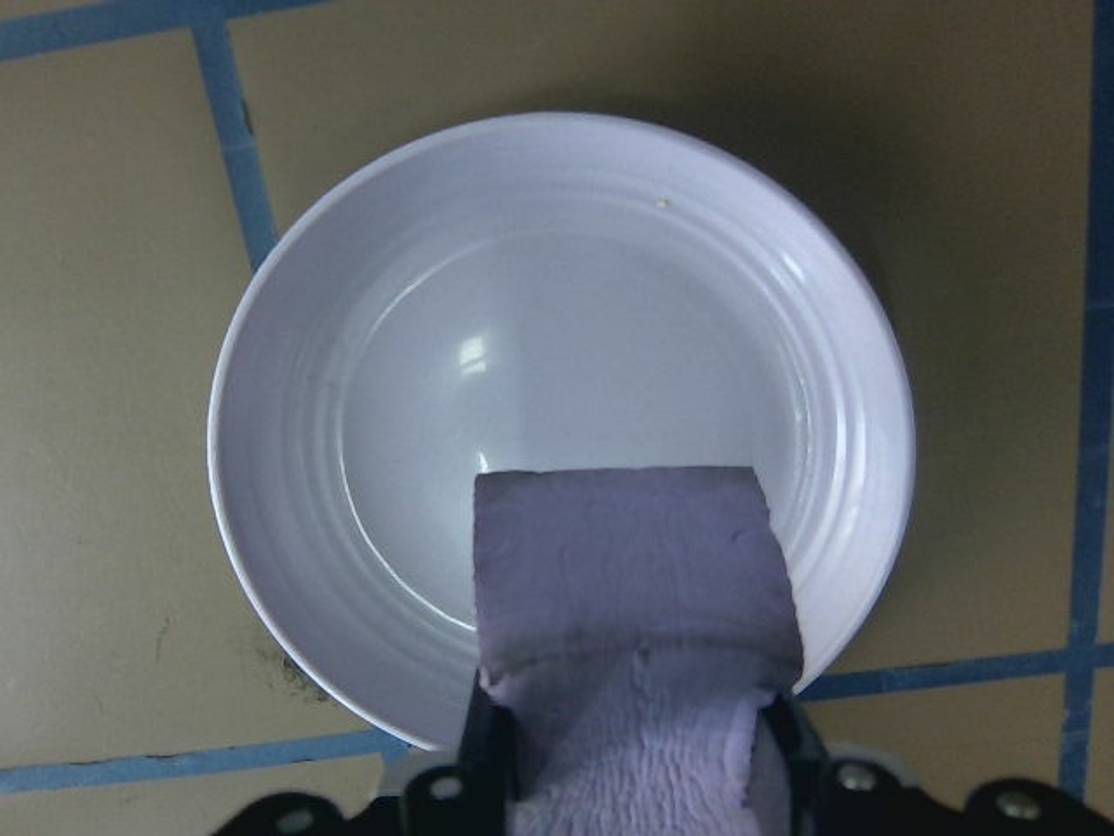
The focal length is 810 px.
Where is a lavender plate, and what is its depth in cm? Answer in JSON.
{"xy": [524, 295], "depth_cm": 23.5}
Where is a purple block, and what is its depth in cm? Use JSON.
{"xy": [629, 582], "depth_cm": 14.5}
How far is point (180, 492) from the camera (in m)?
0.260
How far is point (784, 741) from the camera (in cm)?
12.5
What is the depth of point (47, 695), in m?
0.284
